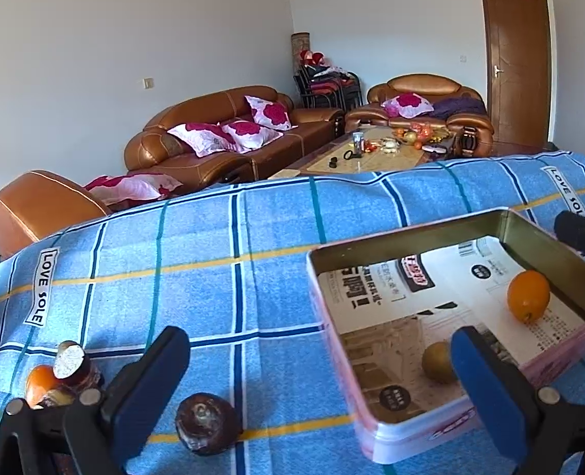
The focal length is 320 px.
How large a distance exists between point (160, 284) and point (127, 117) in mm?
2436

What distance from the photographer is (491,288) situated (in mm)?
221

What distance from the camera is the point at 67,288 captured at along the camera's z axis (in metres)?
0.26

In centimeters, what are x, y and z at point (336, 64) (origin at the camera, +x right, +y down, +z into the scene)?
(55.2, -234.0, 375.9)

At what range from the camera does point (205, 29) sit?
255.7 centimetres

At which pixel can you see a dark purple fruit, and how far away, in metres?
(207,423), 0.144 metres

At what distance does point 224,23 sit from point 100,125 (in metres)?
1.78

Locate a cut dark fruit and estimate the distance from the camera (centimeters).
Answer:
[71,366], 17.3 centimeters

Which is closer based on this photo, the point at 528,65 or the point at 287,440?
the point at 287,440

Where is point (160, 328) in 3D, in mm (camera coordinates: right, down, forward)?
(-110, 74, 236)

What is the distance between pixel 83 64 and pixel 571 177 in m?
2.64

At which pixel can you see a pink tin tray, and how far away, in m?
(378, 426), 0.108 m

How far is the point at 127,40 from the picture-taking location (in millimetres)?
1919

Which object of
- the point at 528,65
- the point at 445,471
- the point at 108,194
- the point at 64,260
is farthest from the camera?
the point at 528,65

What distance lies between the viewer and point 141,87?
7.105 ft

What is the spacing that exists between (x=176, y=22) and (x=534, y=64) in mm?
4066

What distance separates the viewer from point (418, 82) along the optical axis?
3.12 m

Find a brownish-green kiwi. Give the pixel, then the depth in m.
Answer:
[437, 362], 0.156 m

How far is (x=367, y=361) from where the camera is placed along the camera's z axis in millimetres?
188

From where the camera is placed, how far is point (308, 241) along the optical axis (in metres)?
0.28

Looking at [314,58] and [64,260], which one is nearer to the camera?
[64,260]
